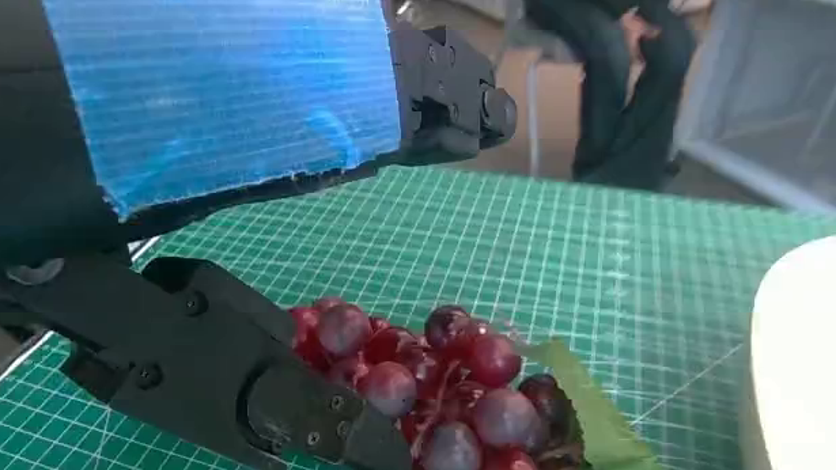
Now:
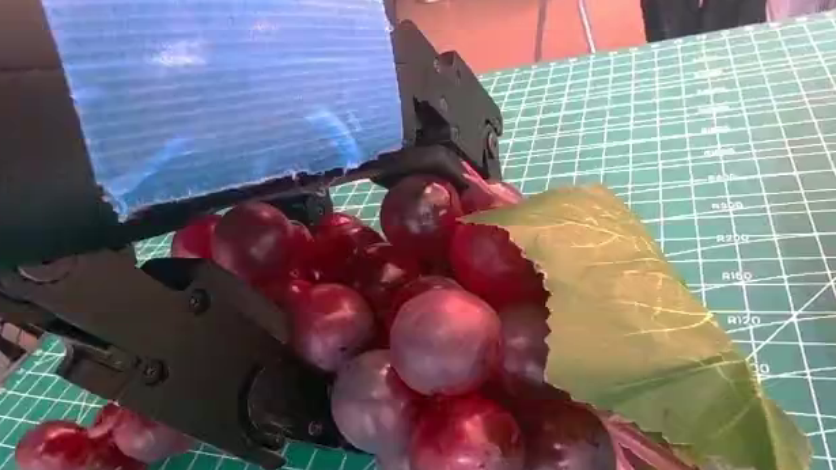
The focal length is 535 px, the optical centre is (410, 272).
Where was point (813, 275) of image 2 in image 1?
[654, 394]
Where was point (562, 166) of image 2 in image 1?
[511, 272]
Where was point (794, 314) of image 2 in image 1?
[638, 418]
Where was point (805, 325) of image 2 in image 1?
[644, 426]
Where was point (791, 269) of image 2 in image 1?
[643, 388]
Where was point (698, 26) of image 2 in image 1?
[620, 124]
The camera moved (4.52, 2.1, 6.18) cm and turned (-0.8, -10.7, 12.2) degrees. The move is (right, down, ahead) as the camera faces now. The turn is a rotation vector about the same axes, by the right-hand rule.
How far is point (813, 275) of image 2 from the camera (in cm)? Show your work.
Match in image 1: (654, 394)
Lens distortion: small
Without the rotation = (654, 394) rotated by (0.8, 10.7, -12.2) degrees = (809, 328)
Disparity in y = 328 - 275 = 53 px
Pixels from centre = 328 - 272 = 56 px
Depth = (focal length * move down - pixels from centre * move ahead) / disparity = (535 * 2.1 - 56 * 6.18) / 53 = (1123.5 - 346.08) / 53 = 777.42 / 53 = 14.7 cm
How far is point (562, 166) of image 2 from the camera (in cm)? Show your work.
Match in image 1: (511, 272)
Lens distortion: small
Without the rotation = (511, 272) rotated by (0.8, 10.7, -12.2) degrees = (616, 231)
Disparity in y = 231 - 166 = 65 px
Pixels from centre = 231 - 272 = -41 px
Depth = (focal length * move down - pixels from centre * move ahead) / disparity = (535 * 2.1 - (-41) * 6.18) / 65 = (1123.5 - (-253.38)) / 65 = 1376.88 / 65 = 21.2 cm
